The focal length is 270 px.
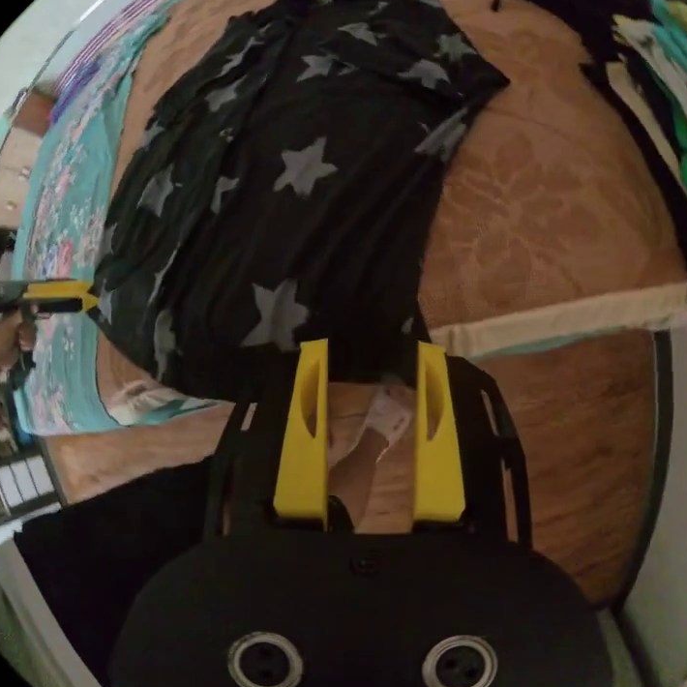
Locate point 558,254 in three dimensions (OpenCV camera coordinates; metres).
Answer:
(0.227, -0.097, 0.225)

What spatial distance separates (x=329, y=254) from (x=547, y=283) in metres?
0.231

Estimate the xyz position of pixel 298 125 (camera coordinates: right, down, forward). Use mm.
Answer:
(-66, -295, 300)

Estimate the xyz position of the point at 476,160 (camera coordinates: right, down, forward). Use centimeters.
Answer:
(15.0, -21.4, 25.1)

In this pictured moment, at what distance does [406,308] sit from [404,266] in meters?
0.042

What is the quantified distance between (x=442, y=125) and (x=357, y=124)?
0.344ft

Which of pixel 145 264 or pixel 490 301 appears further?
pixel 145 264

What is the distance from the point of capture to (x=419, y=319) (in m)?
0.259

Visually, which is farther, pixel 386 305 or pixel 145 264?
pixel 145 264

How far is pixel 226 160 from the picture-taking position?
32.3 cm

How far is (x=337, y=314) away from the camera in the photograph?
27.0 cm

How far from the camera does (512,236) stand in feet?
0.790

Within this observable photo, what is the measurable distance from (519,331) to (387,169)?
227 millimetres

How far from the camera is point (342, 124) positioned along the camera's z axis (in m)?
0.285

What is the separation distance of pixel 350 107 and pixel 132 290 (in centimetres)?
42.0

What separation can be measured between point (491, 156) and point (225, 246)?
1.115 ft

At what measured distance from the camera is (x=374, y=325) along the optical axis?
0.265m

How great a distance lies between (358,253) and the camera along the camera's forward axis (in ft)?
0.870

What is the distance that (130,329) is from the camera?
1.171 feet

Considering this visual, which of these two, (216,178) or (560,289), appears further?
(216,178)

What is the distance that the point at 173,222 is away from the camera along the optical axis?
35.7 cm
